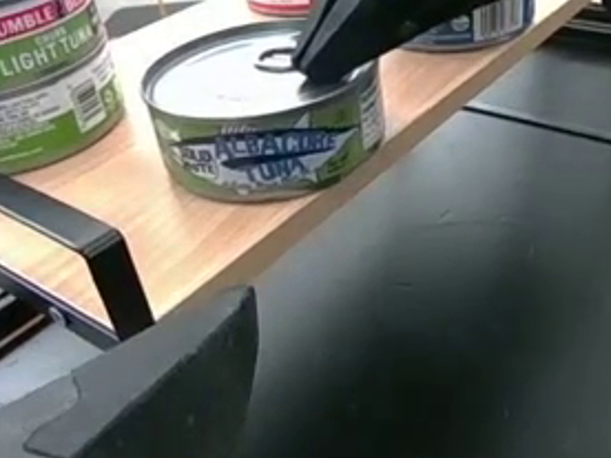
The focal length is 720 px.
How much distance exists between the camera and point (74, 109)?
11.62 inches

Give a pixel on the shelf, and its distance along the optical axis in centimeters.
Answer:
[412, 91], 30.0 centimeters

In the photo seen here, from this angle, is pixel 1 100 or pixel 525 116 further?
pixel 525 116

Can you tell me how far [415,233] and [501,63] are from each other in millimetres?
170

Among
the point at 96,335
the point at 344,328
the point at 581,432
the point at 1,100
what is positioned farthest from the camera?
the point at 344,328

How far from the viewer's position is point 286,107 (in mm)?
234

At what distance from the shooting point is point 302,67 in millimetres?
250

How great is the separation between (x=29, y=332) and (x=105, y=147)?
0.191 m

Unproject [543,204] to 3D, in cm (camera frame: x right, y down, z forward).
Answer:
(16.1, -1.6, 46.8)

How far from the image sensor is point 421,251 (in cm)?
45.2

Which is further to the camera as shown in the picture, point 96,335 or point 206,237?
point 206,237

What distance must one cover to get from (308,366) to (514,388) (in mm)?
109

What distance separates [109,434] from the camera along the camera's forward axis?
6.7 cm

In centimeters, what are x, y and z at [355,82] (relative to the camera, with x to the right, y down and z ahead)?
(1.8, -5.0, 24.3)

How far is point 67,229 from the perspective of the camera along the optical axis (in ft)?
0.629

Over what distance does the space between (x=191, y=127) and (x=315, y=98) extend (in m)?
0.042

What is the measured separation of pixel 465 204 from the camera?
1.586 ft

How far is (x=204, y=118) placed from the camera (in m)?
0.236
